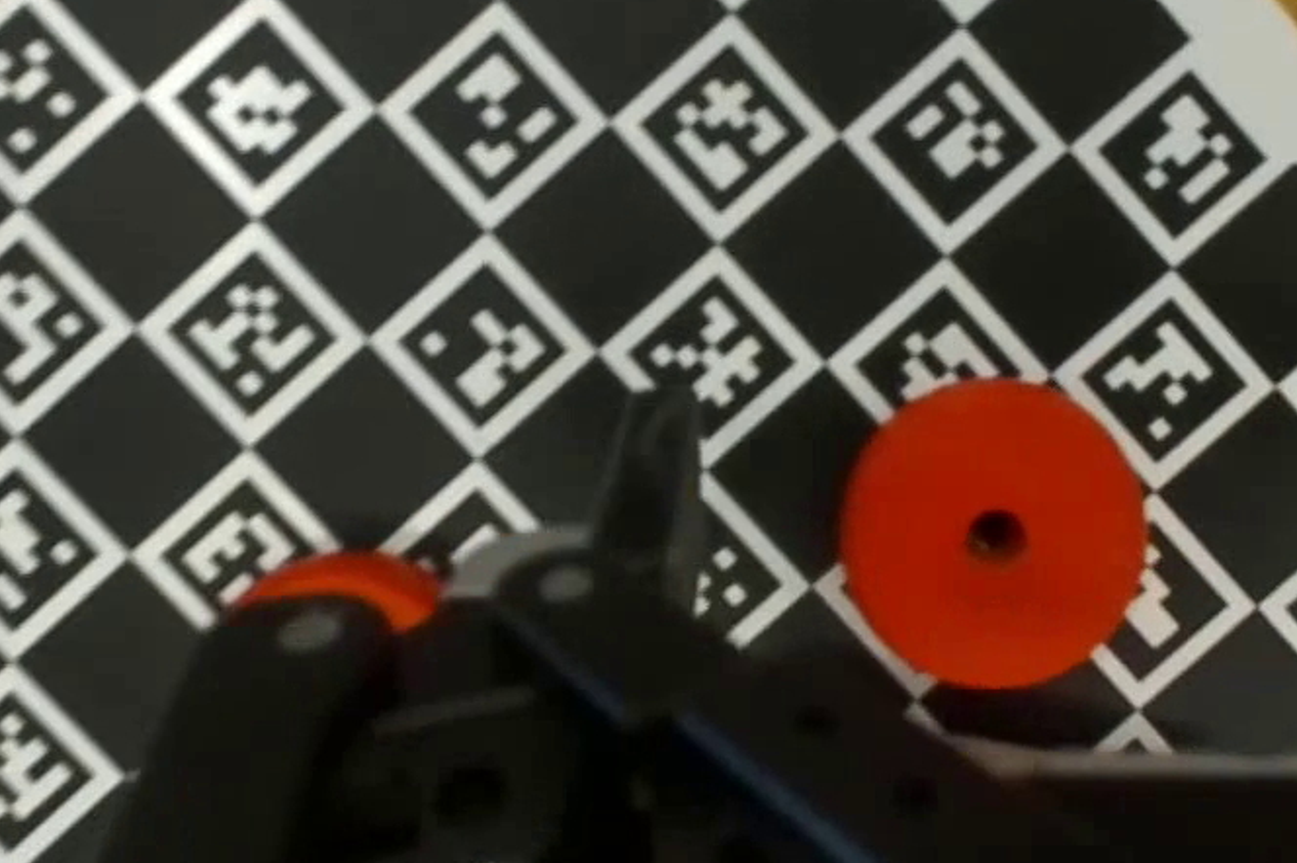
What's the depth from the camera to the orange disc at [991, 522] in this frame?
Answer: 17.3 centimetres.
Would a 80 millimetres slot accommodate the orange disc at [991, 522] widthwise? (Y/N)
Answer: Y.
